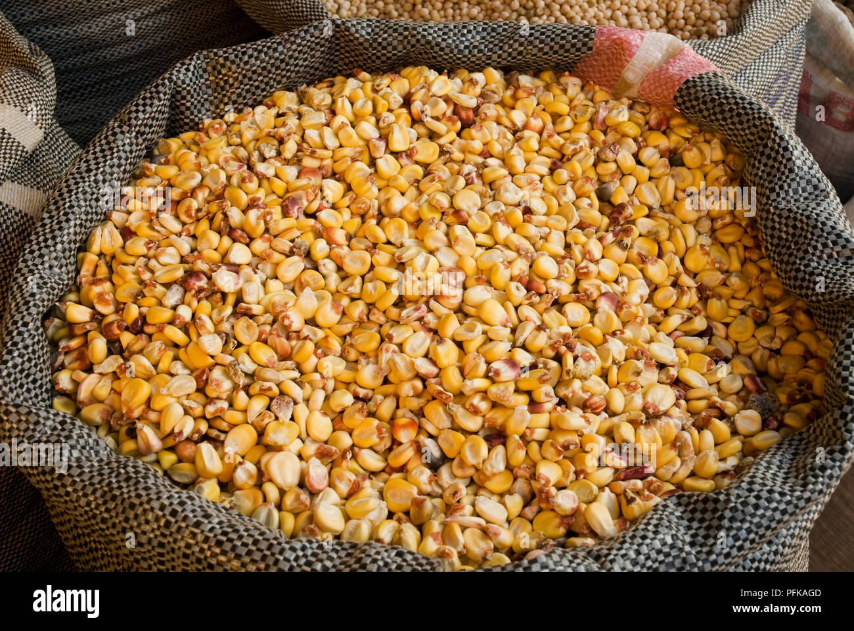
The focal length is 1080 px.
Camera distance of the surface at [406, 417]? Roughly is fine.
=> approximately 43 centimeters
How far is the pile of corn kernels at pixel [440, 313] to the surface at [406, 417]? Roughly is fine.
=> approximately 5 centimeters
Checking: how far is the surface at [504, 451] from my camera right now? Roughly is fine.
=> approximately 42 centimeters
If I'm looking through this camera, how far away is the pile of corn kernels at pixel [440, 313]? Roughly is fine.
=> approximately 44 centimeters
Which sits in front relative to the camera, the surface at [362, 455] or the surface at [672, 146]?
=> the surface at [362, 455]
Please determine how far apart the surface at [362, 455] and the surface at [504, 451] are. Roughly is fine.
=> approximately 5 centimeters
